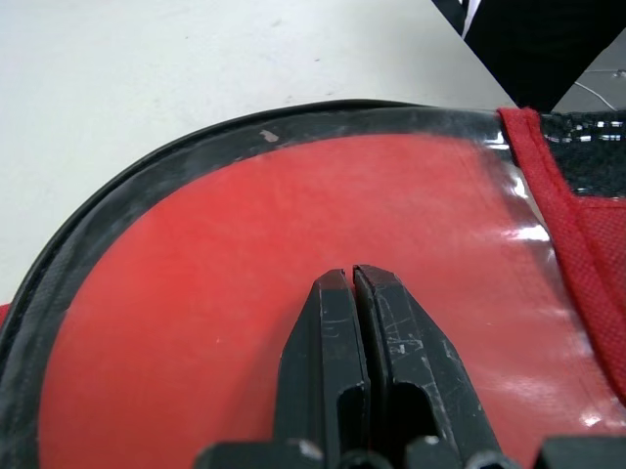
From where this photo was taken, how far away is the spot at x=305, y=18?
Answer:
25.4 centimeters
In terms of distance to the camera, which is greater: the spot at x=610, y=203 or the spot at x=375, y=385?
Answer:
The spot at x=610, y=203
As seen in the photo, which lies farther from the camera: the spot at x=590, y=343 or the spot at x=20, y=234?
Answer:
The spot at x=20, y=234
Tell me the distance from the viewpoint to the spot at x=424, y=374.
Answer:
6.2 centimeters
